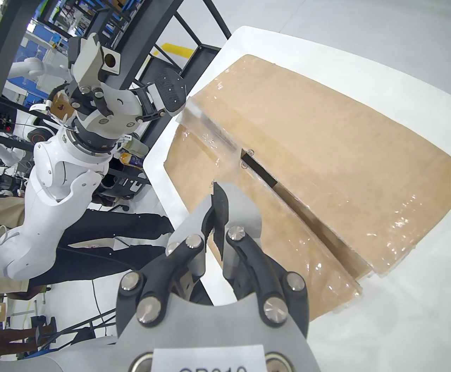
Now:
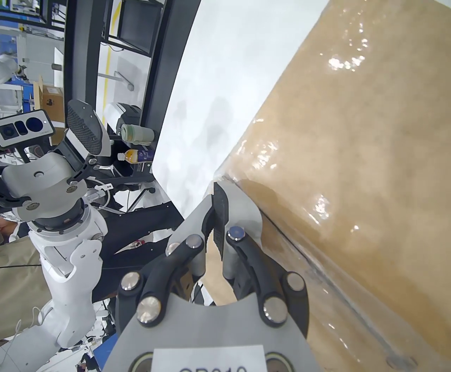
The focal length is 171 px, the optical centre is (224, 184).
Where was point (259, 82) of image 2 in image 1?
hidden
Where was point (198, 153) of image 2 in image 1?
hidden
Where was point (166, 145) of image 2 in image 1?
[161, 146]
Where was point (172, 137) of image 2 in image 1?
[167, 141]
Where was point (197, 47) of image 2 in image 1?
[198, 91]
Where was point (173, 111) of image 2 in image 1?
[173, 124]
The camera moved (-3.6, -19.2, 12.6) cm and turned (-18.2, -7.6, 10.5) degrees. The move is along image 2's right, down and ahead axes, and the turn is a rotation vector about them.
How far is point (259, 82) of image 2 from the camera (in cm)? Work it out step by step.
Match in image 1: hidden, so can't triangulate
Depth by eye ≈ 26.9 cm
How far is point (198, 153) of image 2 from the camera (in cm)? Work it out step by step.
Match in image 1: hidden, so can't triangulate
Depth by eye ≈ 38.7 cm
